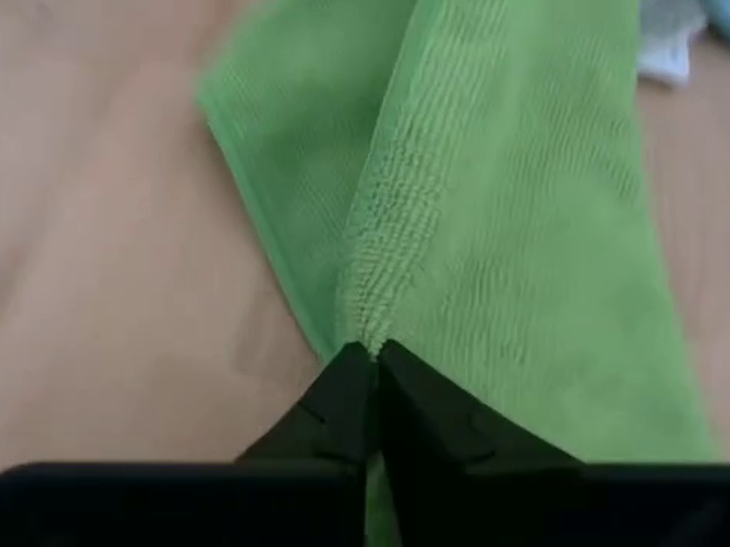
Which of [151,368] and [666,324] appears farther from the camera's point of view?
[666,324]

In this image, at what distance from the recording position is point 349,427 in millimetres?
66

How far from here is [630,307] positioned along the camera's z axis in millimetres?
152

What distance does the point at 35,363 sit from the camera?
12.5 cm

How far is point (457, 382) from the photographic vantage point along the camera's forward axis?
13.2 centimetres

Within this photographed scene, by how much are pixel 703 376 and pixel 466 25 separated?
0.125 m

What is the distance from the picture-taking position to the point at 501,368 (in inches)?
5.40

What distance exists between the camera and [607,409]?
13.9cm

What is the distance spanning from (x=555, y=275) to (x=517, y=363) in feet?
0.100

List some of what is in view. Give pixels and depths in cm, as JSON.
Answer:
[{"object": "green towel", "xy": [364, 310], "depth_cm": 12.2}]

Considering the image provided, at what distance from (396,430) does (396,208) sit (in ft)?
0.208

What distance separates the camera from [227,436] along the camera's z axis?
125mm

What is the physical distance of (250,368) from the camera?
0.133 m

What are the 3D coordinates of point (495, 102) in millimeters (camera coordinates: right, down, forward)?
(40, -53, 156)

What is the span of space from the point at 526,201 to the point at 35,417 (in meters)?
0.152

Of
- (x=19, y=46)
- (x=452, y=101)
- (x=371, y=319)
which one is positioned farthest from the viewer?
(x=19, y=46)

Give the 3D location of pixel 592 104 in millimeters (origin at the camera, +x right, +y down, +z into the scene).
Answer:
(77, -58, 174)

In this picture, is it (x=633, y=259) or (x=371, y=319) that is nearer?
(x=371, y=319)
